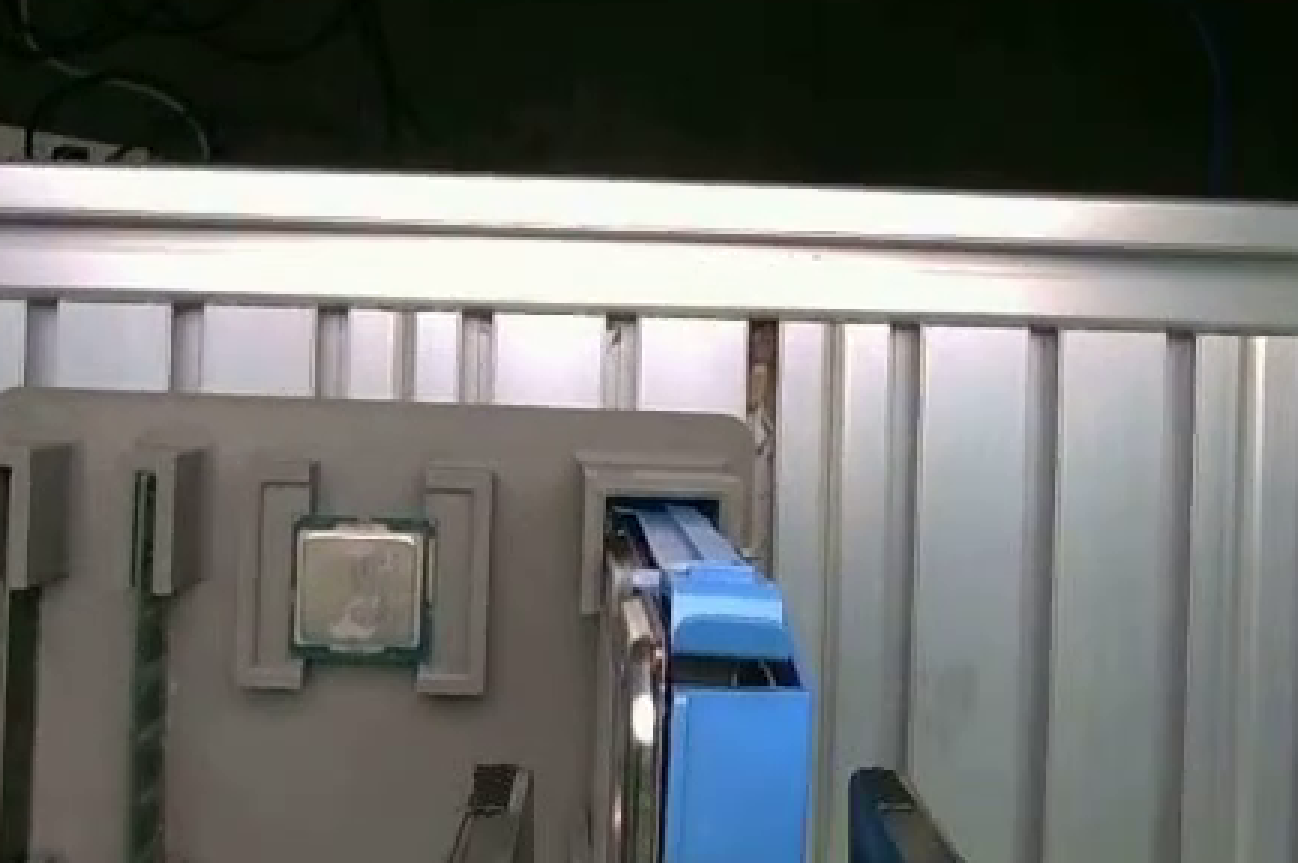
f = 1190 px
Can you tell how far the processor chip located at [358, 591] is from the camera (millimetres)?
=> It's 306mm away.
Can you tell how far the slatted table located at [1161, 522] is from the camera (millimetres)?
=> It's 335mm away.
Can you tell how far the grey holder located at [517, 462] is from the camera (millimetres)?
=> It's 319mm away.
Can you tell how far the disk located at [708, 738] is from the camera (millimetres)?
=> It's 170mm away.
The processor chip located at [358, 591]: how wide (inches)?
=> Around 1.4in, I'd say.
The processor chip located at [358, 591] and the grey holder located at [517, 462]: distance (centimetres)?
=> I get 5.3cm.
